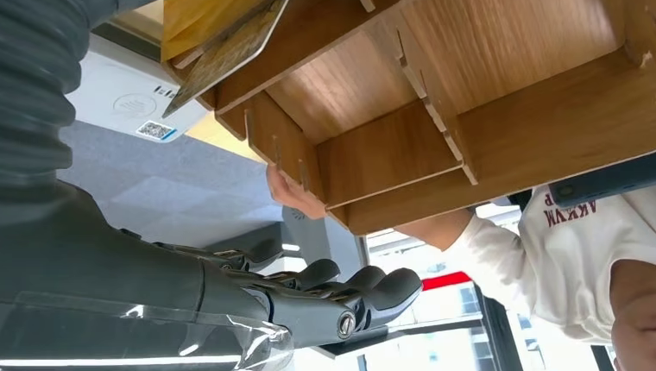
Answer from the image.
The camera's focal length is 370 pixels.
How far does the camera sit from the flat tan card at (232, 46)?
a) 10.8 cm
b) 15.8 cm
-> b) 15.8 cm
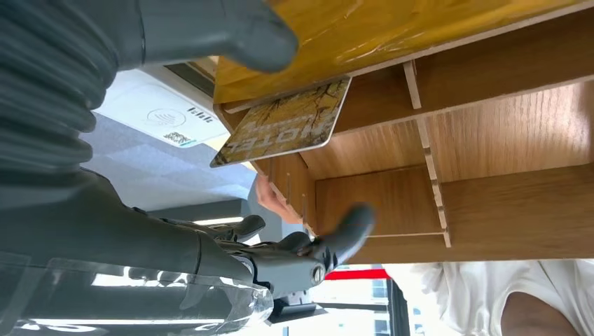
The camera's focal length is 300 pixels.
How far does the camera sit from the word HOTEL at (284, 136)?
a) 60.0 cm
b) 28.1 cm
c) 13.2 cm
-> c) 13.2 cm
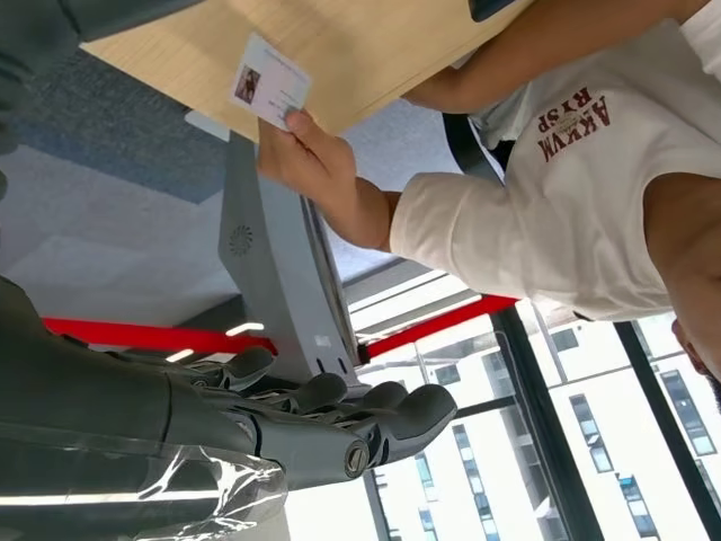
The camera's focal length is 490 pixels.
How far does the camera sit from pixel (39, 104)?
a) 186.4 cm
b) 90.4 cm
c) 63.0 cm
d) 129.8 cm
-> d) 129.8 cm
